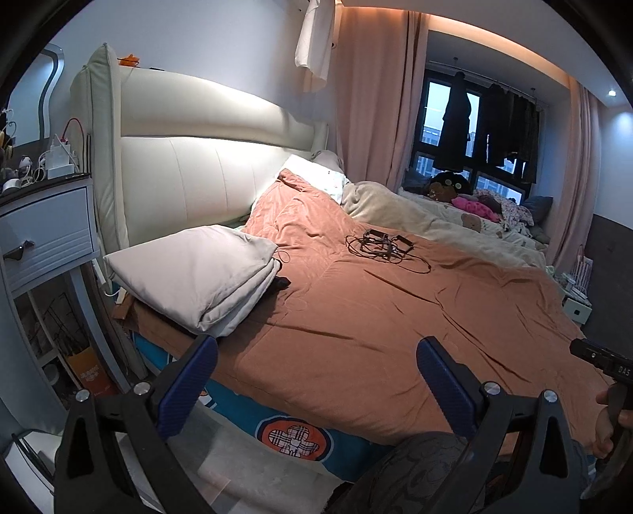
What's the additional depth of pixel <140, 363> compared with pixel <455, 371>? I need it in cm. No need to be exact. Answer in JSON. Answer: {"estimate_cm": 53}
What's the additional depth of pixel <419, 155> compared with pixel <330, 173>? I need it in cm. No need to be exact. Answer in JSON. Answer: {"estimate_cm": 102}
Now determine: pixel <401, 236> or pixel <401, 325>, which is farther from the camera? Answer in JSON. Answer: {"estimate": "pixel <401, 236>"}
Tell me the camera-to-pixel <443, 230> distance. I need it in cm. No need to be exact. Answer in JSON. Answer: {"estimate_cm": 131}
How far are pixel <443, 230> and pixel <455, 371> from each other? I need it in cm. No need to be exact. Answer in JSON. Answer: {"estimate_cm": 145}
